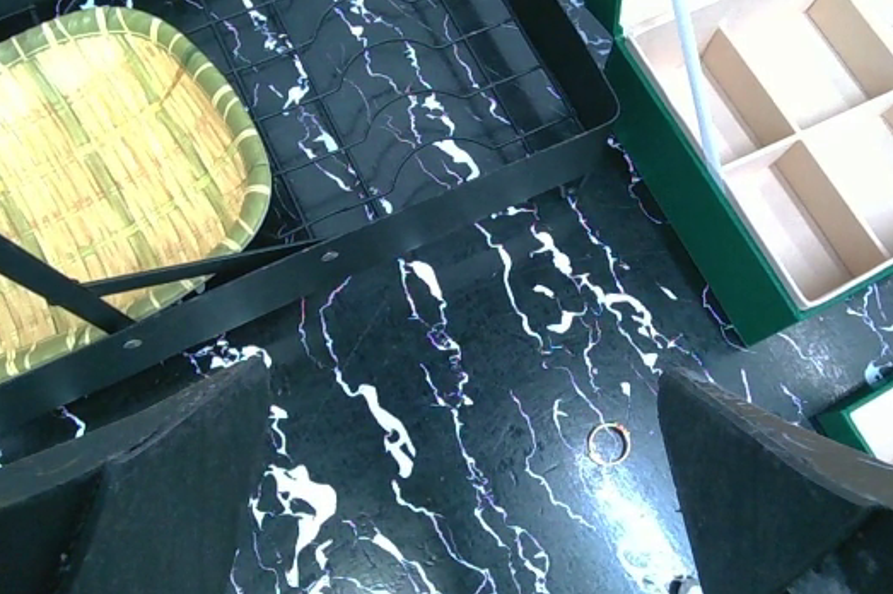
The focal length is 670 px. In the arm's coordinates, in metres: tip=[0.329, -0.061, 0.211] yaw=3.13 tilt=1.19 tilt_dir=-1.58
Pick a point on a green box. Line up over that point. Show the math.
Green box: pixel (678, 209)
Going straight down, the gripper lands at: (462, 463)
Gap right in the image: about 0.115 m
Gap up in the image: about 0.135 m
Image right, in the arm's axes = (cos(yaw), sin(yaw)) = (cos(3.13), sin(3.13)) = (-1.000, 0.012)
Image up, in the arm's axes = (-sin(yaw), cos(yaw)) = (-0.012, -1.000)
Move = gap right * image right + gap up * image up = 0.115 * (-1.000, 0.012) + 0.135 * (-0.012, -1.000) = (-0.117, -0.134) m
Goal = tip + move = (0.329, -0.061) + (-0.117, -0.134) = (0.212, -0.195) m
Distance to move = sqrt((-0.117)^2 + (-0.134)^2) = 0.178 m
Lined up before moving (within 0.02 m)? 0.178 >= 0.02, so no
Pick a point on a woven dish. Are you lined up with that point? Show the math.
Woven dish: pixel (81, 174)
Going straight down, the gripper lands at: (462, 463)
Gap right in the image: about -0.200 m
Gap up in the image: about 0.139 m
Image right, in the arm's axes = (cos(yaw), sin(yaw)) = (cos(3.13), sin(3.13)) = (-1.000, 0.012)
Image up, in the arm's axes = (-sin(yaw), cos(yaw)) = (-0.012, -1.000)
Move = gap right * image right + gap up * image up = -0.200 * (-1.000, 0.012) + 0.139 * (-0.012, -1.000) = (0.198, -0.141) m
Goal = tip + move = (0.329, -0.061) + (0.198, -0.141) = (0.527, -0.202) m
Distance to move = sqrt(0.198^2 + (-0.141)^2) = 0.243 m
Lined up (within 0.02 m)? 0.243 >= 0.02, so no
